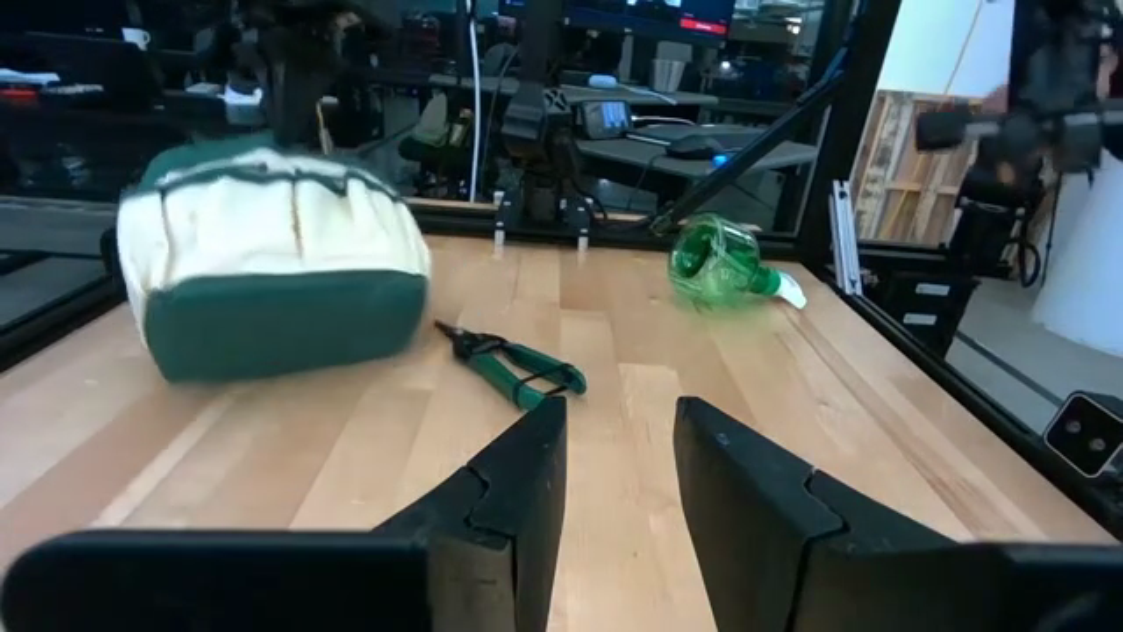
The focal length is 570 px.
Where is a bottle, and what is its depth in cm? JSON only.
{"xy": [720, 265], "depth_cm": 59.3}
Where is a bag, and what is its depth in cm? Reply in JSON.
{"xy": [272, 260], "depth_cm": 35.9}
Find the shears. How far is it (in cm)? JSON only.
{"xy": [490, 366], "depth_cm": 43.1}
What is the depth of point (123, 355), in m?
0.417
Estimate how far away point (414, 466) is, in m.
0.340
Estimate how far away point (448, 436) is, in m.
0.368
